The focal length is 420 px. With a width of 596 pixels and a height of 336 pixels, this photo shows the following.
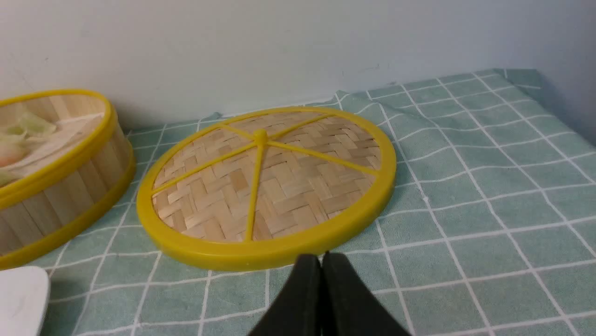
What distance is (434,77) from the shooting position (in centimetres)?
59.7

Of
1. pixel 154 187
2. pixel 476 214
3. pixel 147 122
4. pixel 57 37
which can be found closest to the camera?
pixel 476 214

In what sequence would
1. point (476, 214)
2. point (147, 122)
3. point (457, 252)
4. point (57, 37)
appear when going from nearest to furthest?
point (457, 252), point (476, 214), point (57, 37), point (147, 122)

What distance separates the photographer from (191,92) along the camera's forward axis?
57.4 cm

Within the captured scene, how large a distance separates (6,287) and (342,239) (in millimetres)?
269

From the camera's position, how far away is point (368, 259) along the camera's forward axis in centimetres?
32.6

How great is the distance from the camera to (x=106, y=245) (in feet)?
1.251

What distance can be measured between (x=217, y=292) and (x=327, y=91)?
35.4 cm

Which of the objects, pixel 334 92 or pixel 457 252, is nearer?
pixel 457 252

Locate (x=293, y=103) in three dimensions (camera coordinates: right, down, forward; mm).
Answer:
(-20, -102, 598)

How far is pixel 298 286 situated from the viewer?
94 mm

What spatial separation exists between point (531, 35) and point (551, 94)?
4.16 inches

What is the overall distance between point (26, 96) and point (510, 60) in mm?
649

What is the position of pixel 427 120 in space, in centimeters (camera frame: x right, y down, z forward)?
(13.7, -6.3, 48.5)

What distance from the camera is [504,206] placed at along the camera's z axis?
13.93 inches

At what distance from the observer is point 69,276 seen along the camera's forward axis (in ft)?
1.177

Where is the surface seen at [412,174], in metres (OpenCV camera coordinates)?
(0.102, -0.001, 0.409)

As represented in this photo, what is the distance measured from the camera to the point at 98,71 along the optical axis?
1.787 ft

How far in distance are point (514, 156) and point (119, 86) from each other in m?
0.482

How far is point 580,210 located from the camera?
1.114ft

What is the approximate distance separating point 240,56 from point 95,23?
0.176 m

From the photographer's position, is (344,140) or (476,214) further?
(344,140)

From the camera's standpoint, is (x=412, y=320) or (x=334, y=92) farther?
(x=334, y=92)
